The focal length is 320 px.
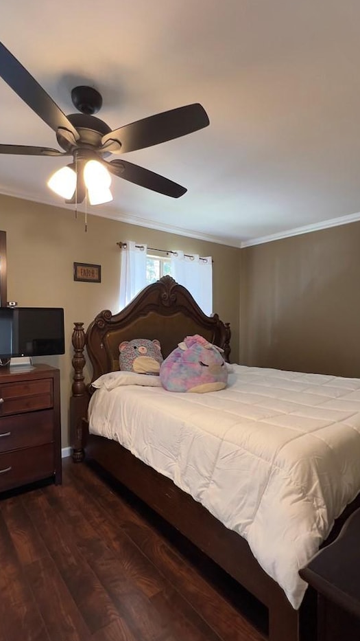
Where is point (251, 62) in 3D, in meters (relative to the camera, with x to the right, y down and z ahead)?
(0.32, -1.13, 1.44)

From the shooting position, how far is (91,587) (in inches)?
60.1

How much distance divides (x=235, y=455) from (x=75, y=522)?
50.7 inches

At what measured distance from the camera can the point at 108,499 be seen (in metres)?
2.31

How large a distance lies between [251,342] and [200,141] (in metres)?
3.09

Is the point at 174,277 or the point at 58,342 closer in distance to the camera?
the point at 58,342

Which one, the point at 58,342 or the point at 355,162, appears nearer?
the point at 355,162

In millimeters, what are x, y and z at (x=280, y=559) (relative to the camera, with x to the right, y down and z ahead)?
(358, 849, 1118)

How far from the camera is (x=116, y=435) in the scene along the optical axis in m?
2.36

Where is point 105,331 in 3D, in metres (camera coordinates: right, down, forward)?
(-0.73, 0.11, 3.18)

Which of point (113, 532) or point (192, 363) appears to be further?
point (192, 363)

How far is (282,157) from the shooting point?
2.27m

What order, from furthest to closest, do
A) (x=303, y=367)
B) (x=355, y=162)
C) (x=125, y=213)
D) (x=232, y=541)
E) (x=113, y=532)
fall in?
(x=303, y=367)
(x=125, y=213)
(x=355, y=162)
(x=113, y=532)
(x=232, y=541)

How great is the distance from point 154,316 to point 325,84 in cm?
241

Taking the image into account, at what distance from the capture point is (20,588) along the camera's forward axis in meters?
1.53

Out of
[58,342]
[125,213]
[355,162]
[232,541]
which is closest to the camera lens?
[232,541]

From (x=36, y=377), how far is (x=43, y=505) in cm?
90

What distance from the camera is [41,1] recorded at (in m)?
1.16

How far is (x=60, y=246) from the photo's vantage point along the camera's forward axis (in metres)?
3.07

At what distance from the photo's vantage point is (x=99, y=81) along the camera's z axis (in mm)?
1538

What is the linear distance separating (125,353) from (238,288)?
7.44ft

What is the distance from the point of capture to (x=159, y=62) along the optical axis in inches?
56.3

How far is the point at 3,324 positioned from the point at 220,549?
7.40 feet
